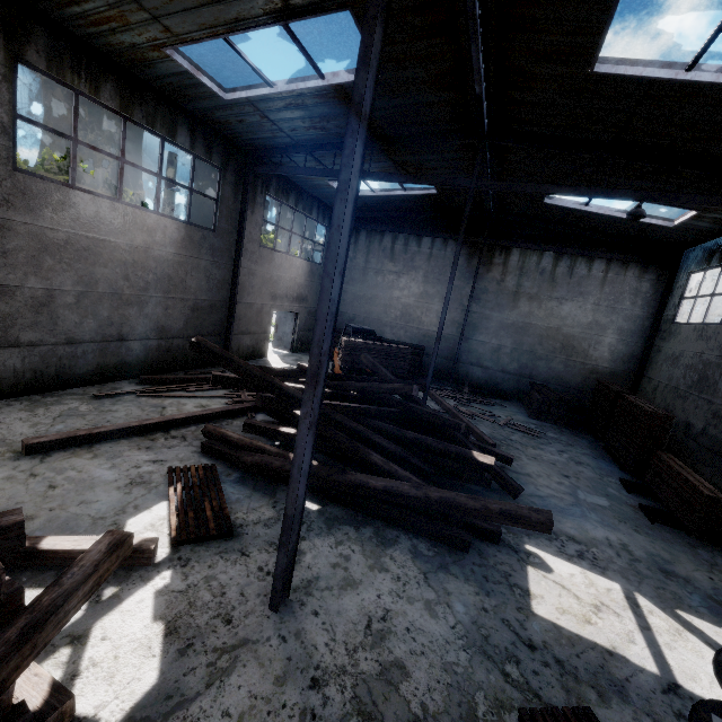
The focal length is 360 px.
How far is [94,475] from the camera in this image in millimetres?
5945

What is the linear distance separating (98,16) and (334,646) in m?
11.4

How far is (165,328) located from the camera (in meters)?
11.4

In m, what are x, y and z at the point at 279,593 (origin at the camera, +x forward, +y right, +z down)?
(4.06, -0.92, 2.62)

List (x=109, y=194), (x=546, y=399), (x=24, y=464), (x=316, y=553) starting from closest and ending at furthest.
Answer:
(x=316, y=553) → (x=24, y=464) → (x=546, y=399) → (x=109, y=194)

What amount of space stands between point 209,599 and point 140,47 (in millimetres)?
10747

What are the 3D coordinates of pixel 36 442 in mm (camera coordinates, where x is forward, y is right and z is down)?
(6184, -5556, 1401)

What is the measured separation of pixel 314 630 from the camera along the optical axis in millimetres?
3998

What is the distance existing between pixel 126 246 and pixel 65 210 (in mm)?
1571

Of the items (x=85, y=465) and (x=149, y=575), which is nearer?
(x=149, y=575)

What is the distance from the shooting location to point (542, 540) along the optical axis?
6.48m

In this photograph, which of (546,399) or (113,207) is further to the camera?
(546,399)

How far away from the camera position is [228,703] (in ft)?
10.4

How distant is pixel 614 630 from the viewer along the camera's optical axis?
478 cm

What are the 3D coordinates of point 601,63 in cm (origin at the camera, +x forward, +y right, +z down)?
(667, 445, -549)

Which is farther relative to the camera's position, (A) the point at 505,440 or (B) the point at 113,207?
(A) the point at 505,440

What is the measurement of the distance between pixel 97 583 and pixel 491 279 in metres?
18.2

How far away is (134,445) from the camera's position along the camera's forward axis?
7117 millimetres

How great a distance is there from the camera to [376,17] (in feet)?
9.96

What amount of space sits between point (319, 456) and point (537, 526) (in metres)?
4.50

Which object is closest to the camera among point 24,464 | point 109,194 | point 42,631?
point 42,631

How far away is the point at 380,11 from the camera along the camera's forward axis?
3117 mm

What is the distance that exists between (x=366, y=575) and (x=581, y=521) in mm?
5127
